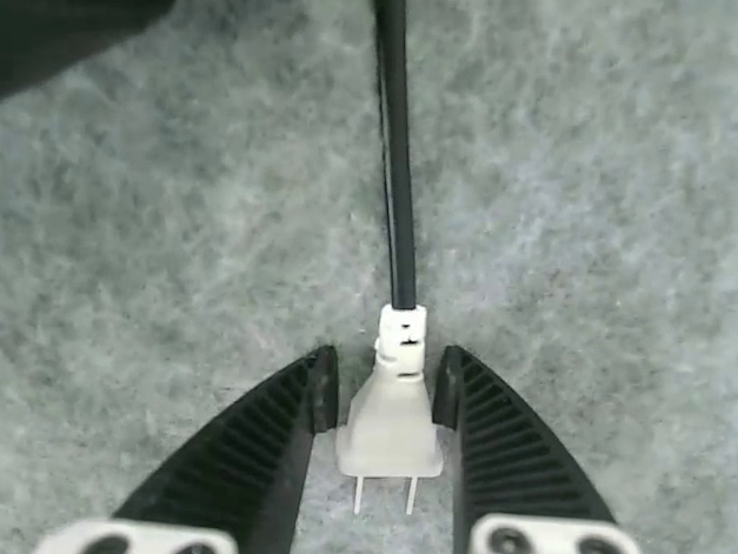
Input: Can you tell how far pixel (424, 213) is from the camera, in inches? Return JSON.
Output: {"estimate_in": 4.3}
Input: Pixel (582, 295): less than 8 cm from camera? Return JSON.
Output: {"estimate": false}
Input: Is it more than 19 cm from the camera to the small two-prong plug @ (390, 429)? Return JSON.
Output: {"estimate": false}
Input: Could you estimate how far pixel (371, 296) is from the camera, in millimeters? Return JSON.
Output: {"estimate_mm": 115}
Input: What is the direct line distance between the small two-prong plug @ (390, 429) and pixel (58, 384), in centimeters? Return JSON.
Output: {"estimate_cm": 7.4}
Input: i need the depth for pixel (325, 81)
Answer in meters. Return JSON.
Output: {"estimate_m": 0.099}
